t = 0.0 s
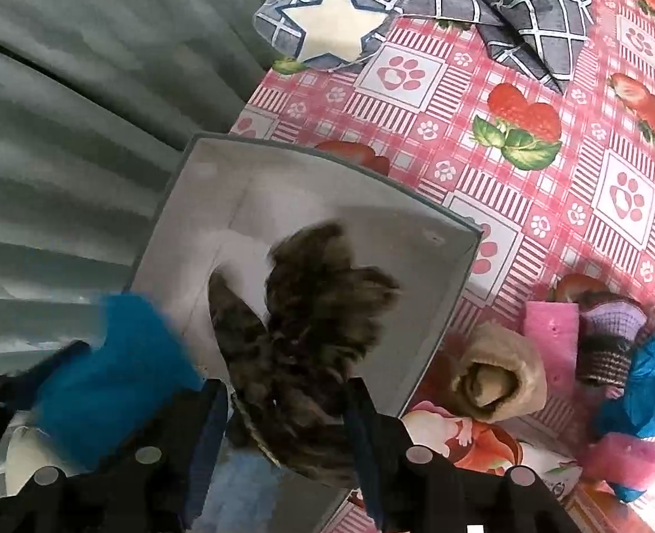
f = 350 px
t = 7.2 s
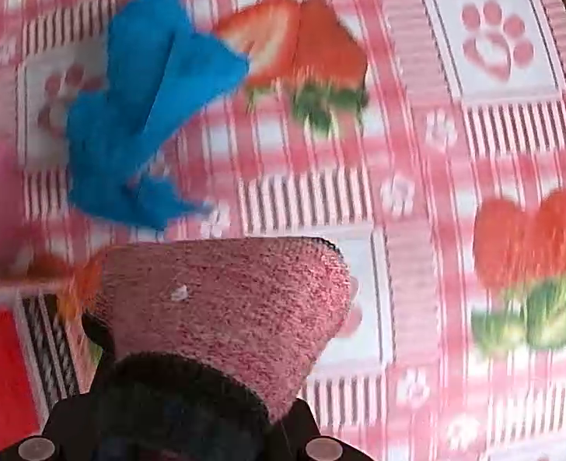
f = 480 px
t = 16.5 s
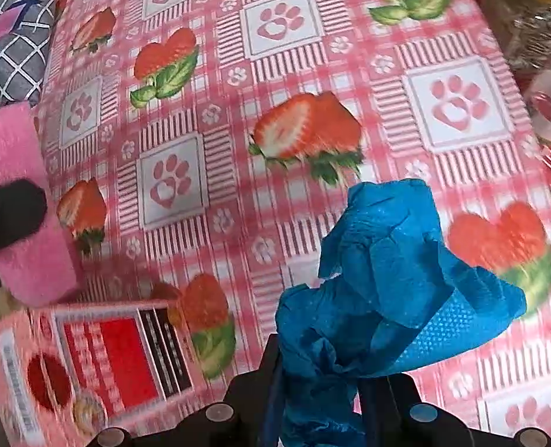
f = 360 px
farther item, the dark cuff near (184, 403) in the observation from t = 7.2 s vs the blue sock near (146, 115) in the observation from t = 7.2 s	The blue sock.
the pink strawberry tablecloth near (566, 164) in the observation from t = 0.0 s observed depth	9.9 inches.
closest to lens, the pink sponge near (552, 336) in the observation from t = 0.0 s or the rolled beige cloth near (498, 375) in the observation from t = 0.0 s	The rolled beige cloth.
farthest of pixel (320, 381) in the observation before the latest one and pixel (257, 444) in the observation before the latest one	Pixel (320, 381) in the observation before the latest one.
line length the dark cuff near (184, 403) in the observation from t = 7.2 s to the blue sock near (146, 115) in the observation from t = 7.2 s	6.4 inches.
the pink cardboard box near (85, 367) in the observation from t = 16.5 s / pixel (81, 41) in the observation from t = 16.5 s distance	16.8 inches.
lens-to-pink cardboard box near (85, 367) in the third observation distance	6.4 inches.
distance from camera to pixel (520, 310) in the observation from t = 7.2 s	8.4 inches.
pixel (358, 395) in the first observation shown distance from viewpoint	4.0 inches.
